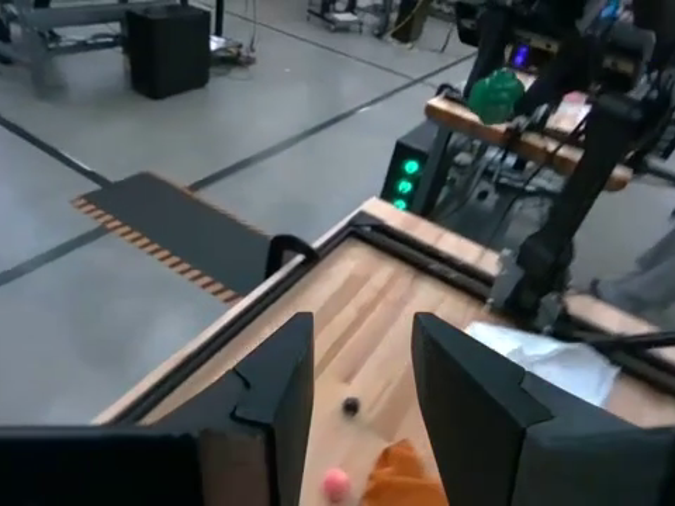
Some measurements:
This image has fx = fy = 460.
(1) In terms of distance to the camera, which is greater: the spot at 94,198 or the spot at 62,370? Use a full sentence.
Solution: Of the spot at 94,198 and the spot at 62,370, the one farther from the camera is the spot at 94,198.
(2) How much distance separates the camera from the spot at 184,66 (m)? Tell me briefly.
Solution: Measured from the camera, the spot at 184,66 is 3.57m away.
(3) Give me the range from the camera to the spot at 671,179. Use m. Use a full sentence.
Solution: The distance between the camera and the spot at 671,179 comes out to 1.69m.
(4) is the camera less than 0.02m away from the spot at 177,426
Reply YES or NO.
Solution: NO
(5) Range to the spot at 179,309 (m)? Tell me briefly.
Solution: Measured from the camera, the spot at 179,309 is 1.86m away.
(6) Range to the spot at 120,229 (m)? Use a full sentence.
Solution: Relative to the camera, the spot at 120,229 sits at a depth of 2.19m.
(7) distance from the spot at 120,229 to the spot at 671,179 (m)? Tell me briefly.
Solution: The spot at 120,229 and the spot at 671,179 are 2.35m apart.
